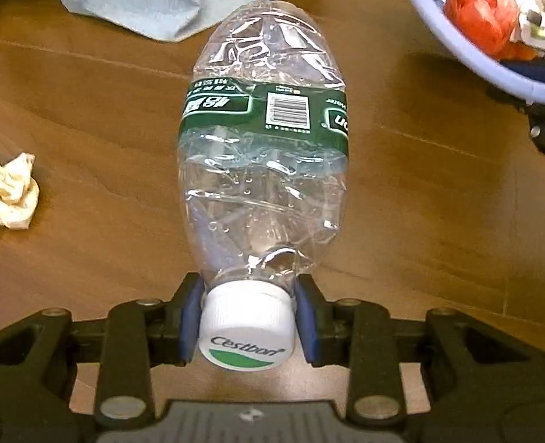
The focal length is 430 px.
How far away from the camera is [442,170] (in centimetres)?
36.1

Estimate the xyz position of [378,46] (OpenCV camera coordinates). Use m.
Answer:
(0.119, -0.191, 0.439)

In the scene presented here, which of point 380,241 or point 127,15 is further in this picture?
point 127,15

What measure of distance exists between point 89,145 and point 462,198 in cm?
33.5

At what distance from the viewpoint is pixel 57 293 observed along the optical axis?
0.985 ft

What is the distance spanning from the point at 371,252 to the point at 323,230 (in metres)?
0.187

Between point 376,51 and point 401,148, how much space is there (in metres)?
0.133

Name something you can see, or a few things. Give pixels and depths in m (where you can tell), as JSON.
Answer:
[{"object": "wooden floor", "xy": [431, 180], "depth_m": 0.356}, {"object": "crushed clear plastic bottle", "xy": [266, 134]}]

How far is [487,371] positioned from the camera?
0.069m

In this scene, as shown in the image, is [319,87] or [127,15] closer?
[319,87]

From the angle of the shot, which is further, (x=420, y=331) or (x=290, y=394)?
(x=290, y=394)

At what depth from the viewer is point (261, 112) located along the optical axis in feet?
0.462

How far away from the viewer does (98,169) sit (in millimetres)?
354

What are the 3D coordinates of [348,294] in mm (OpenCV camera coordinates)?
(55, 54, 309)

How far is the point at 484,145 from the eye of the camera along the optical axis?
14.80 inches

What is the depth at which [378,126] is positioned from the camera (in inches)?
15.05

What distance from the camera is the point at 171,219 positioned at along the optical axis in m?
0.334

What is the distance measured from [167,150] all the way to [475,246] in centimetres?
27.3
